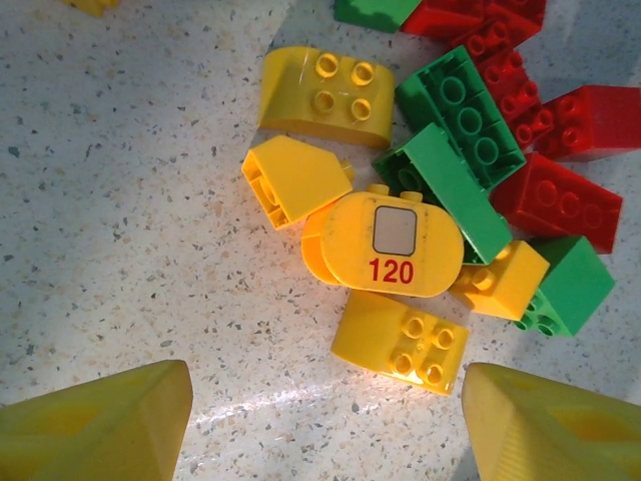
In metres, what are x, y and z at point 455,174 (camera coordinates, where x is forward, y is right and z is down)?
(0.165, 0.057, -0.028)

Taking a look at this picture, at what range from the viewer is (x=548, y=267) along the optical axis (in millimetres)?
177

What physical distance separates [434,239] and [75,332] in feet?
0.478

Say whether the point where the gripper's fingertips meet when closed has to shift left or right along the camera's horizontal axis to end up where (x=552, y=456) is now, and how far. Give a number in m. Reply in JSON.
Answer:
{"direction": "right", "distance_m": 0.034}

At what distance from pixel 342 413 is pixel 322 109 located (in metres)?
0.134

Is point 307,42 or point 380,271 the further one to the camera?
point 307,42

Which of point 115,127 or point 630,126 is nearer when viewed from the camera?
point 115,127

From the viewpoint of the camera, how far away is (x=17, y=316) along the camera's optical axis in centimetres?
14.3

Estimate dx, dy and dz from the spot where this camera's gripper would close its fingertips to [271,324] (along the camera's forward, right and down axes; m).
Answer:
(0.078, -0.022, 0.003)

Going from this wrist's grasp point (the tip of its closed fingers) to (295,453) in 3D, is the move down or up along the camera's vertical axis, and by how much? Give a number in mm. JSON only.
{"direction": "down", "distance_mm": 60}

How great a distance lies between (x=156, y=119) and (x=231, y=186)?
0.041 m

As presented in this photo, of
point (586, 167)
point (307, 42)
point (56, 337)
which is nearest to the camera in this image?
point (56, 337)

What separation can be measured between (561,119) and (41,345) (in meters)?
0.258

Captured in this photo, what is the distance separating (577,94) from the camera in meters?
0.194

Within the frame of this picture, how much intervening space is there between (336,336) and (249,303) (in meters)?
0.042

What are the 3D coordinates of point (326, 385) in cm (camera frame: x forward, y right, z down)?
(17.7, 0.3, 6.6)

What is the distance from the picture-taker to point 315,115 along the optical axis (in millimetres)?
161

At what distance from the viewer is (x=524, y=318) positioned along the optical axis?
0.197 m

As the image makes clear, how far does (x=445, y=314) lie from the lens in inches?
7.75

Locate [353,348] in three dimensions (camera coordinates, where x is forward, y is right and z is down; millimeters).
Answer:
(169, 14, 47)

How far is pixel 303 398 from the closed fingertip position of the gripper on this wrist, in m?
0.089

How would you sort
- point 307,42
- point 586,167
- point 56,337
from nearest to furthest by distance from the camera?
point 56,337
point 307,42
point 586,167

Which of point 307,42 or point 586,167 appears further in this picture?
point 586,167

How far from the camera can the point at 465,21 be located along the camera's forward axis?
7.27 inches

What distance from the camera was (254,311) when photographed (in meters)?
0.169

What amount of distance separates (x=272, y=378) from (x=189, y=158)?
10.1 cm

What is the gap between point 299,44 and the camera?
0.591 ft
